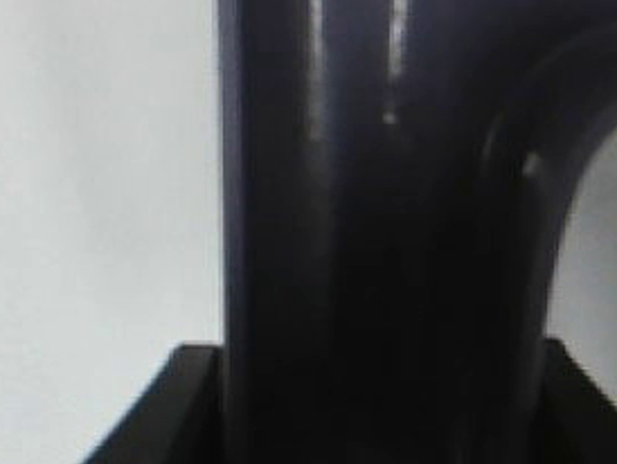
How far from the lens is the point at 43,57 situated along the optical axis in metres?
0.20

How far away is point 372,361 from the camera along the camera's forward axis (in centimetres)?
12.4

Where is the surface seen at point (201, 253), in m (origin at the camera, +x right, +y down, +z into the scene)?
(-0.019, 0.004, 0.204)

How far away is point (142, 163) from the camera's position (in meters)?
0.20

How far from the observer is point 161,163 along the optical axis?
0.20m

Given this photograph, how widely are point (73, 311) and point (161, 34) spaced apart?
2.26 inches

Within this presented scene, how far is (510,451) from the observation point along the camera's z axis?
0.379ft

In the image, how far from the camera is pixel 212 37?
0.19 meters

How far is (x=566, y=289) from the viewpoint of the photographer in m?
0.19

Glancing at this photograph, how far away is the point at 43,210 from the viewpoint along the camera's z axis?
0.684 ft

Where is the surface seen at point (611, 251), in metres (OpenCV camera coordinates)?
(0.051, 0.003, 0.187)

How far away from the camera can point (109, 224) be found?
8.14 inches

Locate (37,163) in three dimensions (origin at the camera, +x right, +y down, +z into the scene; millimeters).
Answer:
(-49, -13, 205)

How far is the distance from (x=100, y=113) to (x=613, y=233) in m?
0.09
